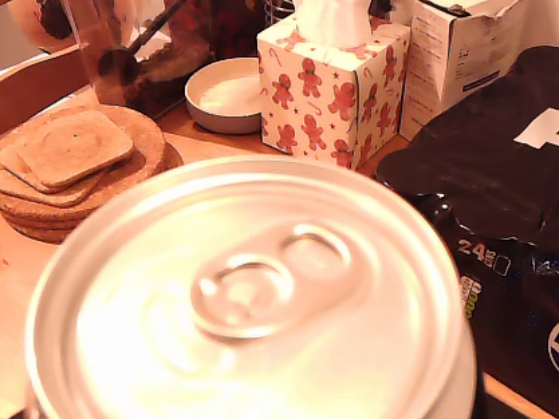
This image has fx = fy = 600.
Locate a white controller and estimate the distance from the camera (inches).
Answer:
I don't see the white controller anywhere in the frame.
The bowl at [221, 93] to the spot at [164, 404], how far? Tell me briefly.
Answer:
They're about 27.1 inches apart.
